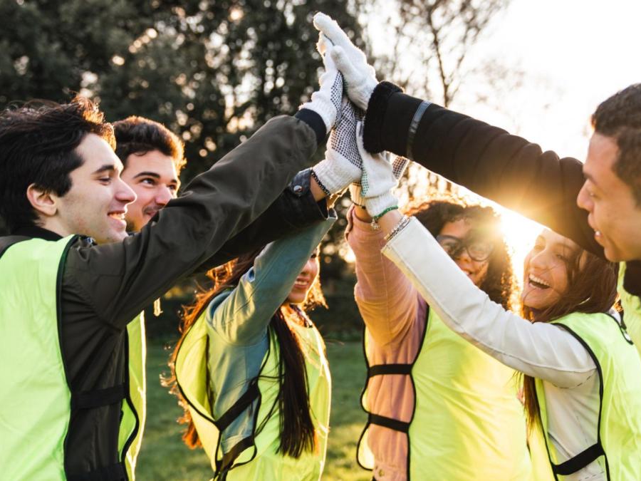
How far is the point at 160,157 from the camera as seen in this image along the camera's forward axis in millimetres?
3702

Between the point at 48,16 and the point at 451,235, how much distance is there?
16.8 m

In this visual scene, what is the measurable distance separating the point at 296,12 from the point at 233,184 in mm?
20589

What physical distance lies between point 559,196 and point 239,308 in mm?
1354

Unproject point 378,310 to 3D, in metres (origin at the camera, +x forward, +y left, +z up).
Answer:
(3.15, -0.25, -0.30)

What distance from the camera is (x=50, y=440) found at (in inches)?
79.9

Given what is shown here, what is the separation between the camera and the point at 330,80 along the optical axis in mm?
2836

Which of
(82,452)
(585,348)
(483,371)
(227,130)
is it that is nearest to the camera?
(82,452)

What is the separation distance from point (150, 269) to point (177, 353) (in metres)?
1.42

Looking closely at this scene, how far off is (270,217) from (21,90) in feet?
51.2

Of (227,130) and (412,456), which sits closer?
(412,456)

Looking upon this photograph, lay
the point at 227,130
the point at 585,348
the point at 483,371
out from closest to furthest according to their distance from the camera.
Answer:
the point at 585,348, the point at 483,371, the point at 227,130

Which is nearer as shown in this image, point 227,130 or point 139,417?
point 139,417

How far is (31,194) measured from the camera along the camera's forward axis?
237 cm

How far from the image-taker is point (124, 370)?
7.98 feet

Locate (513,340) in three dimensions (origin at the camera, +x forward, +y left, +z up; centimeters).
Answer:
(261, -68, -35)

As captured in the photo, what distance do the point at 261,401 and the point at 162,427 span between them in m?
7.28

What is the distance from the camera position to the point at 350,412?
11.2 m

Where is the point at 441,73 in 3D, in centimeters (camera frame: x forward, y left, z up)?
(2090, -340, 471)

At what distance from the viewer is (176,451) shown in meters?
8.75

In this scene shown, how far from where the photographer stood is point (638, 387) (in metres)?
2.81

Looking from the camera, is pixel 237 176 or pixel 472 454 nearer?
pixel 237 176

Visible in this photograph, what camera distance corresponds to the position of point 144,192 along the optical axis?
11.9 feet
